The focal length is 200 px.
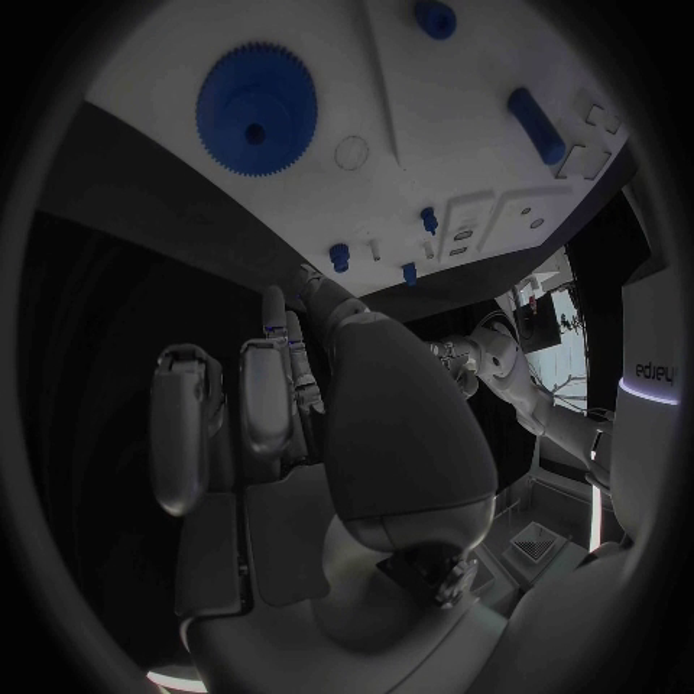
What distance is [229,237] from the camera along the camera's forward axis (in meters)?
0.149

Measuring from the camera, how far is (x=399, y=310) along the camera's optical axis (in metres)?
0.494

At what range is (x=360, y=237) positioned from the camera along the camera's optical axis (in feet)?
0.635

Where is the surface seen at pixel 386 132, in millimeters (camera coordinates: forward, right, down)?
(90, 28, -105)

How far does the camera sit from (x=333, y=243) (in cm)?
19.5

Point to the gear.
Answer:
[258,109]

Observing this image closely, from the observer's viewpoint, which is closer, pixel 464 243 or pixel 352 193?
pixel 352 193

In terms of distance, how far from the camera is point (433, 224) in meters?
0.161

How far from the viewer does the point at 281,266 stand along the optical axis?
218 millimetres

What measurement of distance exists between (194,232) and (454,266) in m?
0.358

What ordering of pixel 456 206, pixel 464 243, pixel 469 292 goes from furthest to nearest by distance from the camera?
pixel 469 292, pixel 464 243, pixel 456 206

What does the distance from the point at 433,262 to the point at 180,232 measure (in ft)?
1.014

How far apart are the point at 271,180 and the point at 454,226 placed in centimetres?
18.1

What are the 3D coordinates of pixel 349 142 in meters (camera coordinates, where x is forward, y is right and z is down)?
(0.095, 0.005, -0.101)

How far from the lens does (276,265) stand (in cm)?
21.3

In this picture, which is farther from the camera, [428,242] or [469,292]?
[469,292]

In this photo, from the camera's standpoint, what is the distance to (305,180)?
0.116m

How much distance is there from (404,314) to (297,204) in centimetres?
46.1
